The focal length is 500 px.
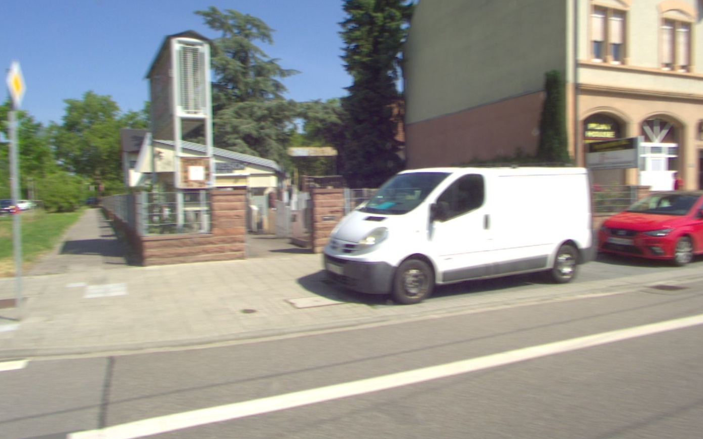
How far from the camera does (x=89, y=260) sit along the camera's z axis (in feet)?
32.4

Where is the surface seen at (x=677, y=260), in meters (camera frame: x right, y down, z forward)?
(6.52, 0.78, 10.01)

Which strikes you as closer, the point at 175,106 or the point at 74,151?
the point at 175,106

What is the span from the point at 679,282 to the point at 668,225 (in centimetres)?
187

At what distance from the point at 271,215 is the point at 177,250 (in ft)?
20.4

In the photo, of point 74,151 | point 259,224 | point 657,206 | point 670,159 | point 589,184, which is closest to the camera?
point 589,184

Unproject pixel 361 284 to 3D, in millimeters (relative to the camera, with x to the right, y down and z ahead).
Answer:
(142, 879, 7011)

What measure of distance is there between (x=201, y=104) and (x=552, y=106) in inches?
513

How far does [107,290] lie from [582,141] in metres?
17.4

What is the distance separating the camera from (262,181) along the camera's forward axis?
25740 mm

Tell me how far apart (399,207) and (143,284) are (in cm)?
417

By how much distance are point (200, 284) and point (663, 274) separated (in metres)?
8.20

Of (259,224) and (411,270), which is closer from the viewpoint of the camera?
(411,270)

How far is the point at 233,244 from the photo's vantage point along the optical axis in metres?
10.4

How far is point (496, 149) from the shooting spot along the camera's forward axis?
73.7 feet

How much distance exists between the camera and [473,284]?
331 inches

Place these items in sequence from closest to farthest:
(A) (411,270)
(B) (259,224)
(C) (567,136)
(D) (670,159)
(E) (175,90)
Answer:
(A) (411,270)
(E) (175,90)
(B) (259,224)
(C) (567,136)
(D) (670,159)

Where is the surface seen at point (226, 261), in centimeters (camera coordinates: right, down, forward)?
(-246, 79, 976)

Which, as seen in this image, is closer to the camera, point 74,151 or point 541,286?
point 541,286

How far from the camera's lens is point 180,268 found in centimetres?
905

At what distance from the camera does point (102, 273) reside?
8582 mm

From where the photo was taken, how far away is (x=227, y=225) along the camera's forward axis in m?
10.3

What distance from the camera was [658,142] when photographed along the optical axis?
2104cm
